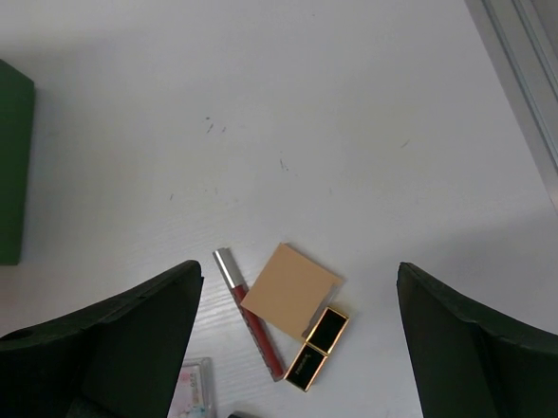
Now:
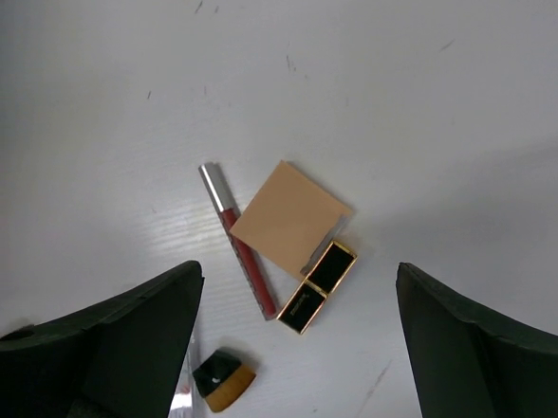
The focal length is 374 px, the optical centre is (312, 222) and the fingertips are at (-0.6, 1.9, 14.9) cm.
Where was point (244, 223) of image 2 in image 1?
[252, 296]
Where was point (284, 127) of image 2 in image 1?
[281, 215]
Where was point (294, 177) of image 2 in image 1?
[292, 256]
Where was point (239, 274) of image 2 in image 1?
[249, 341]
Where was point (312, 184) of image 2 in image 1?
[307, 260]
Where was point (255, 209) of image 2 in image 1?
[261, 284]
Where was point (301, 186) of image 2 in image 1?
[298, 262]
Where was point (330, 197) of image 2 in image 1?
[323, 270]
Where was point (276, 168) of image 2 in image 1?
[276, 249]
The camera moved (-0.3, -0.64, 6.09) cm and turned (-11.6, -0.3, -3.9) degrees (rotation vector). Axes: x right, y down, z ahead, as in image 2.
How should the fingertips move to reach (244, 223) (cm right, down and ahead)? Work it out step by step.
In image 1: (252, 296)
Lens distortion: small
Without the rotation = (252, 296) rotated by (11.6, 0.3, 3.9) degrees = (253, 215)
Parallax in x = 253 - 244 = 9 px, too small to triangulate
Estimated depth ~ 28.3 cm
Right of the camera = (x - centre x) * depth / focal length = (244 - 312) * 28.3 / 374 = -5.1 cm
Down from the camera = (y - centre y) * depth / focal length = (223 - 222) * 28.3 / 374 = 0.1 cm
From the fingertips = (right, down, depth) - fingertips = (-5.1, 0.1, 28.3) - (-0.6, 1.9, 14.9) = (-4.5, -1.8, 13.4) cm
Between the fingers? no
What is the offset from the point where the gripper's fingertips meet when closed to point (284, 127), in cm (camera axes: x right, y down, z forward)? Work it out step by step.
In image 1: (281, 215)
Lens distortion: small
Without the rotation = (281, 215) rotated by (11.6, 0.3, 3.9) degrees = (285, 136)
Parallax in y = 136 - 127 = 9 px, too small to triangulate
Estimated depth ~ 29.5 cm
Right of the camera = (x - centre x) * depth / focal length = (284 - 312) * 29.5 / 374 = -2.2 cm
Down from the camera = (y - centre y) * depth / focal length = (127 - 222) * 29.5 / 374 = -7.5 cm
From the fingertips = (right, down, depth) - fingertips = (-2.2, -7.5, 29.5) - (-0.6, 1.9, 14.9) = (-1.6, -9.4, 14.6) cm
Between the fingers? no
